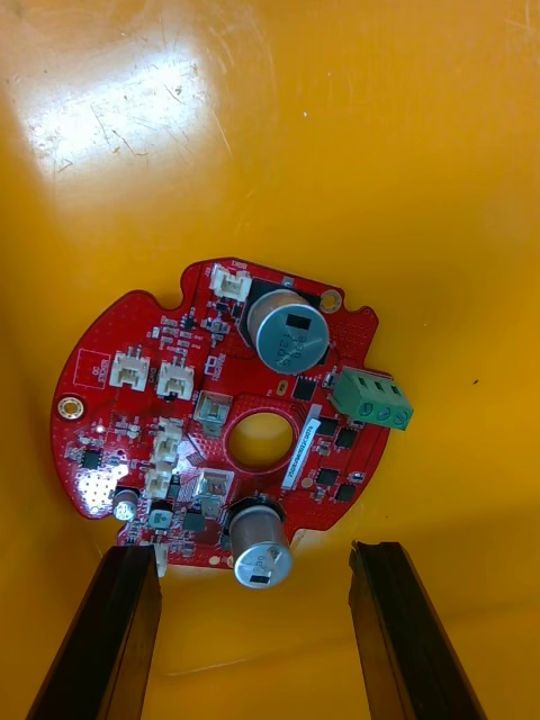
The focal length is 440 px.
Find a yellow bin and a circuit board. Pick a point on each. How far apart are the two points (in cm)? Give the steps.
Yellow bin: pixel (415, 163), depth ≈ 10.7 cm
Circuit board: pixel (154, 403), depth ≈ 11.0 cm
Difference in the image plane ≈ 8.7 cm
Depth difference = 11.0 − 10.7 = 0.3 cm
Distance = √(difference in the image plane² + depth difference²) = √(8.7² + 0.3²) = 8.7 cm
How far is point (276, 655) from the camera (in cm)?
15.5
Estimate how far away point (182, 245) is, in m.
0.111
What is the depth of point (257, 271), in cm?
10.4
